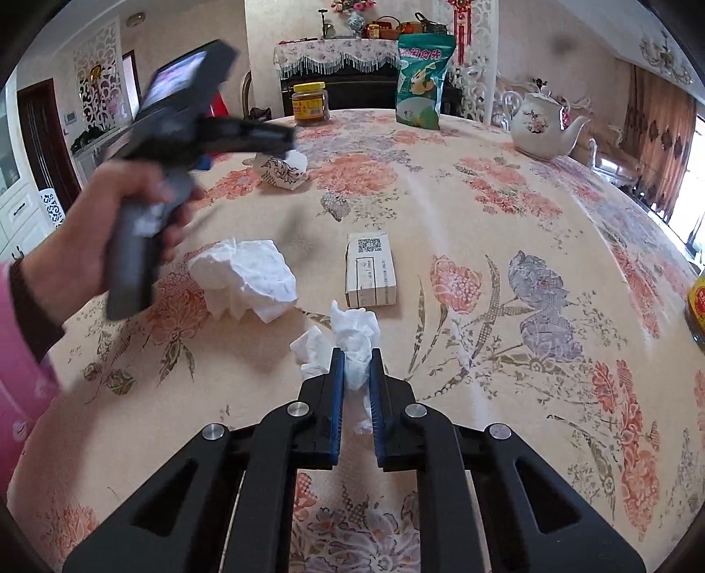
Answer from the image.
> Give the pixel coordinates of a crumpled white tissue.
(355,335)
> Compute the depth of the small cardboard box in camera coordinates. Round it.
17 cm
